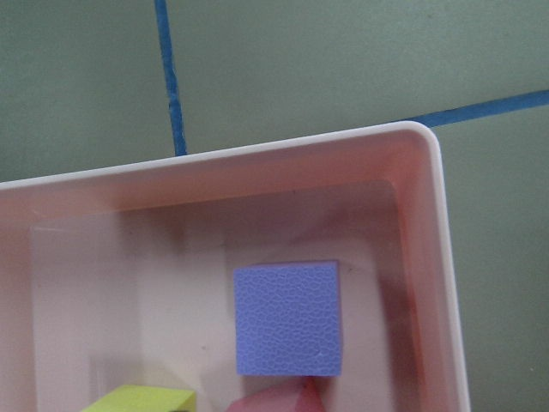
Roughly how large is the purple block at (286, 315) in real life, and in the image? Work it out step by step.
Actual size ≈ 6.2 cm
Opposite edges: (285, 264), (289, 374)
Size in pixels = sqrt((289 - 285)^2 + (374 - 264)^2) = 110 px
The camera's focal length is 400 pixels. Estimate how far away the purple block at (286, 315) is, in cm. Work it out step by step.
Depth = focal length * actual size / size in pixels = 400 * 6.2 / 110 = 22.5 cm
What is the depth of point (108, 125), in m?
0.336
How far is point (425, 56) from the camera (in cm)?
28.6
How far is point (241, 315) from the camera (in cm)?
23.4
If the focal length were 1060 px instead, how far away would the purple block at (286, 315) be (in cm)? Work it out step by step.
Depth = focal length * actual size / size in pixels = 1060 * 6.2 / 110 = 59.7 cm
